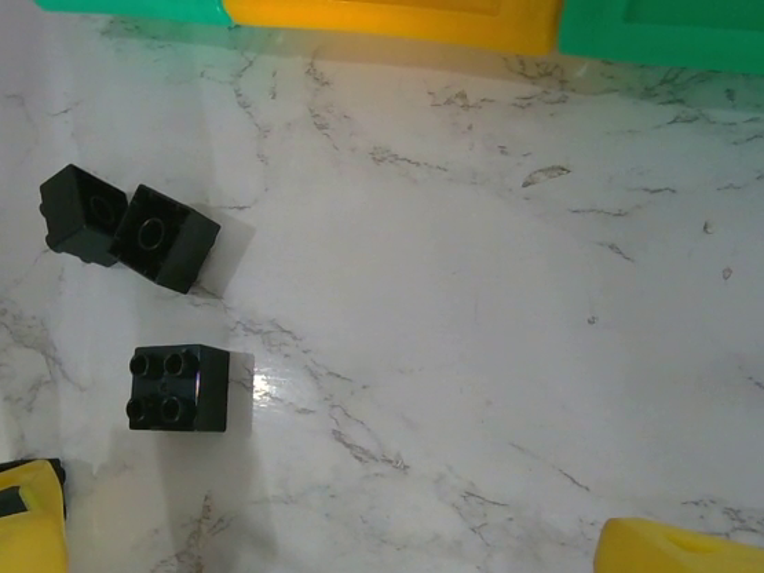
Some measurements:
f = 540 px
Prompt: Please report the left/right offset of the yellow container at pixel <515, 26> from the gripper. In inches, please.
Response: Close to 2.0 inches to the right.

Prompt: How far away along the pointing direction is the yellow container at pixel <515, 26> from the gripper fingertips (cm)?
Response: 10.6 centimeters ahead.

